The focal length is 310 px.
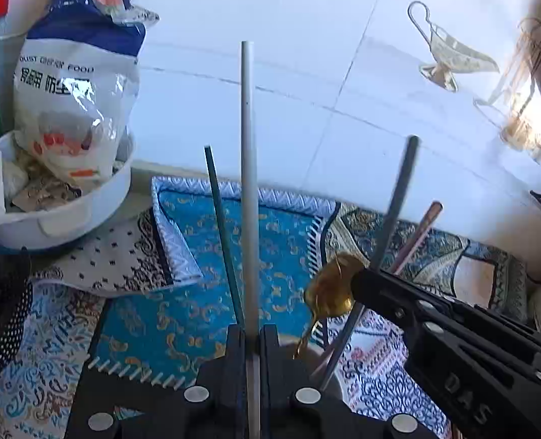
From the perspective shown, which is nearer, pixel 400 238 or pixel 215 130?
pixel 215 130

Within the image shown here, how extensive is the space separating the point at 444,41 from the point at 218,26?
0.761ft

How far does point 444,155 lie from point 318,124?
16.5cm

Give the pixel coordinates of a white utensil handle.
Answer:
(248,184)

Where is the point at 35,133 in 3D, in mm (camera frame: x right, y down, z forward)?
(-209, -86, 214)

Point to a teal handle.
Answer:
(222, 235)

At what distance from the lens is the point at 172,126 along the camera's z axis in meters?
0.339

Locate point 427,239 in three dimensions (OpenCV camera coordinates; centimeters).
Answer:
(22.6, 2.4, 40.6)

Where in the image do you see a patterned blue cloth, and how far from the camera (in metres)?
(173, 330), 0.265 metres

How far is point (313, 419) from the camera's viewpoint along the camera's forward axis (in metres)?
0.066

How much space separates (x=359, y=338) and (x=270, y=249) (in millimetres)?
150

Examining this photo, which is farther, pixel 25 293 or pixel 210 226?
pixel 210 226

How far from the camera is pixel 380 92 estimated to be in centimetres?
30.2

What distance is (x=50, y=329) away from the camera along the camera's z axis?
0.732ft

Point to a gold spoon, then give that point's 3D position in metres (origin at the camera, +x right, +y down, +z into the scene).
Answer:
(330,285), at (0.036, 0.039, 0.181)

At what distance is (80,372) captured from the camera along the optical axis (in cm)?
20.6

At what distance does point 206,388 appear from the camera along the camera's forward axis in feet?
0.246

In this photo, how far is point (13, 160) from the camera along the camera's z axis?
0.249 metres

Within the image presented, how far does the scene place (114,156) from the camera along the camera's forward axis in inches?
9.85

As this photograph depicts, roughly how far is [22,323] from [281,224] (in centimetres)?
31.8

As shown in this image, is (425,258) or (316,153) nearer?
(316,153)
